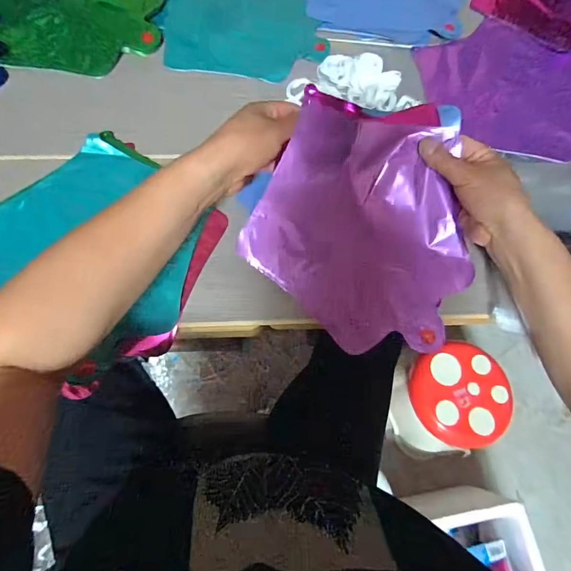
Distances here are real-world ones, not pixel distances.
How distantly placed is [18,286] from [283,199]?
0.734 feet

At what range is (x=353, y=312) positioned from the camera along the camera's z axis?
37.0 cm

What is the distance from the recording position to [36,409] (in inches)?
10.26

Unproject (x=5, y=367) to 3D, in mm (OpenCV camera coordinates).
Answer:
(-175, 50, 242)

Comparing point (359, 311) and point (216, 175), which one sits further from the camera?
point (359, 311)

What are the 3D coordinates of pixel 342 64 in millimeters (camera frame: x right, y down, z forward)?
(77, -299, 459)

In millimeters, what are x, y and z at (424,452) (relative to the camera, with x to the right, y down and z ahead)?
(367, 431, 980)

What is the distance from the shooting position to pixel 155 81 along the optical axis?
0.639 m

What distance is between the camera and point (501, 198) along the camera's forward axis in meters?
0.312

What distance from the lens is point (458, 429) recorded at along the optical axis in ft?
2.652

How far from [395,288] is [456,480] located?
931mm

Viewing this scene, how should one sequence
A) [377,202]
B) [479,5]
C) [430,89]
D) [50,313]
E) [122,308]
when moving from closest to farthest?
[50,313] < [122,308] < [377,202] < [430,89] < [479,5]

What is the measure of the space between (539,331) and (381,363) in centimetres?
30.7

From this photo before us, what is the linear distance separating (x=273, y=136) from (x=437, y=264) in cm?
20.7

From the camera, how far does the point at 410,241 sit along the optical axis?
368mm

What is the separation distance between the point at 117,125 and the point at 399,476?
115.6cm

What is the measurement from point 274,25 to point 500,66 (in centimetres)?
33.3

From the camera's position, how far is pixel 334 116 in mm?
347

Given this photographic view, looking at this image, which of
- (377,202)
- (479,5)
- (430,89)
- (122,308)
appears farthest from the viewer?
(479,5)

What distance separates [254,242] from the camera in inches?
14.25

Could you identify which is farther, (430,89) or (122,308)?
(430,89)

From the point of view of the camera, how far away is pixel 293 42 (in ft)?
1.596
